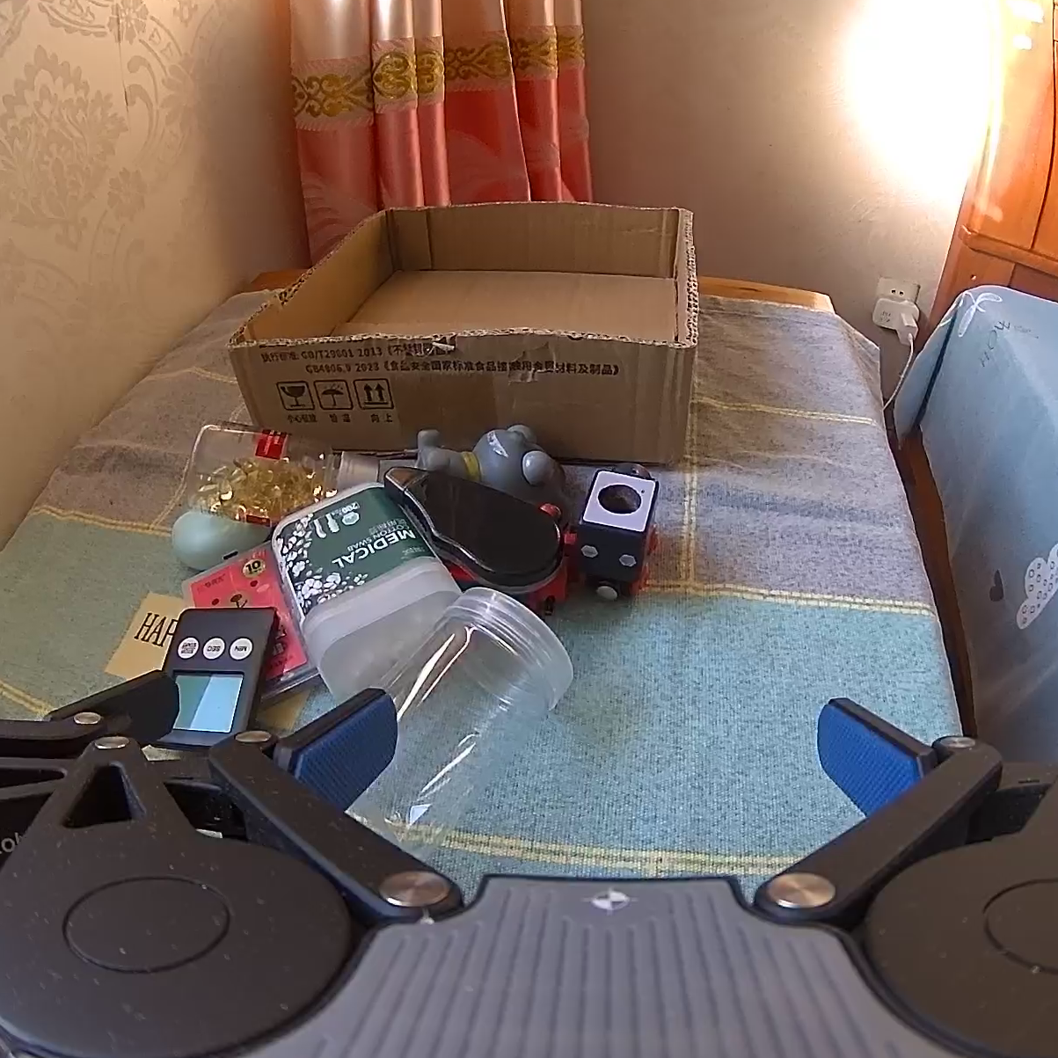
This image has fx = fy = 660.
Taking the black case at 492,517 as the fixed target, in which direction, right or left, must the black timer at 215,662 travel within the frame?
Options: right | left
right
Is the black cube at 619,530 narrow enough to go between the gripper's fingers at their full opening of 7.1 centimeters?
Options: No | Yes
Yes
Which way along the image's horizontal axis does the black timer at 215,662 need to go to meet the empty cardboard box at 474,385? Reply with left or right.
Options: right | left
right
